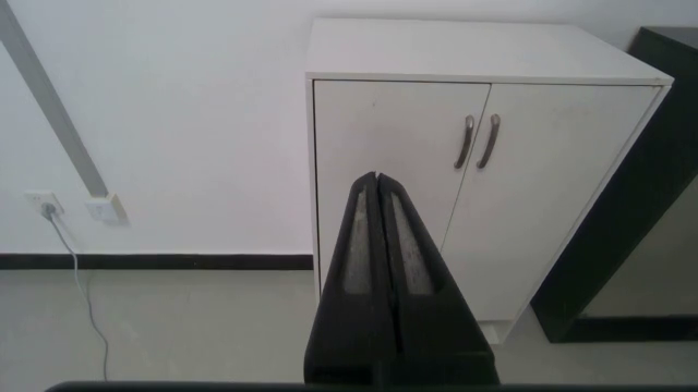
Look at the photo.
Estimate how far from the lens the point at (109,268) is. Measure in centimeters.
Roughly 116.2 centimeters.

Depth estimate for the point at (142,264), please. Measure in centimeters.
Roughly 115.6 centimeters.

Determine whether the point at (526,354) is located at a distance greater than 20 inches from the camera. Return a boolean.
True

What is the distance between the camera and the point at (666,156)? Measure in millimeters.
Roughly 676 millimeters.

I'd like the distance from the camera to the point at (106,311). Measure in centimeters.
Roughly 107.1 centimeters.

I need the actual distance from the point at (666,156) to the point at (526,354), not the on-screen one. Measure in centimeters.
Roughly 65.5 centimeters.

